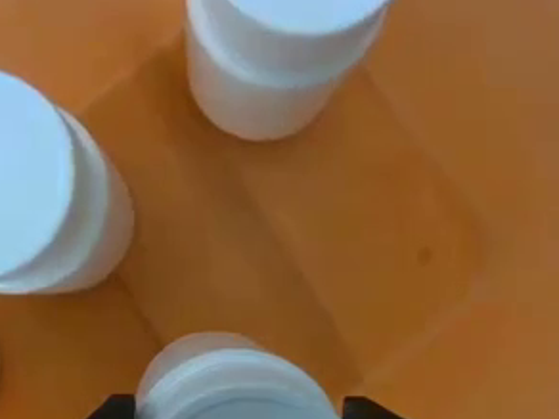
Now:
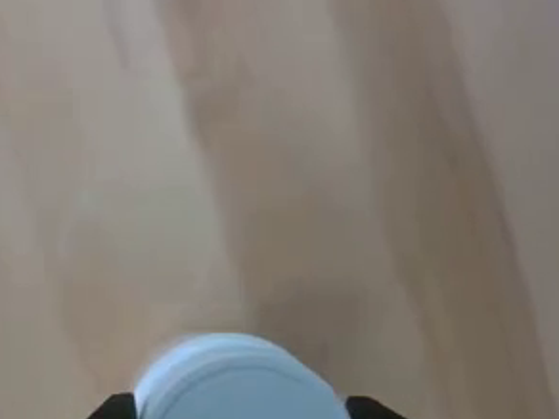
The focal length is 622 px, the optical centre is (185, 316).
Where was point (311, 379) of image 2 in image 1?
moved
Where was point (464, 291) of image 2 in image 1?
out of view
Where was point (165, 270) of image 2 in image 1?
out of view
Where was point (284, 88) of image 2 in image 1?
out of view
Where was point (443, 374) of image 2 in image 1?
out of view
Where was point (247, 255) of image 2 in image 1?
out of view
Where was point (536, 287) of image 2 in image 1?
out of view
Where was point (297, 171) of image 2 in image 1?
out of view
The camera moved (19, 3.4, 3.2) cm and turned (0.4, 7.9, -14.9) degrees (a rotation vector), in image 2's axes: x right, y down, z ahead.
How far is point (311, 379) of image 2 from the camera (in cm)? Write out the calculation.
Match in image 1: it moved, so can't triangulate
Depth by eye: about 9.8 cm
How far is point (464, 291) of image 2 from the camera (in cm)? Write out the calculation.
Match in image 1: out of view, so can't triangulate
Depth by eye: about 17.6 cm
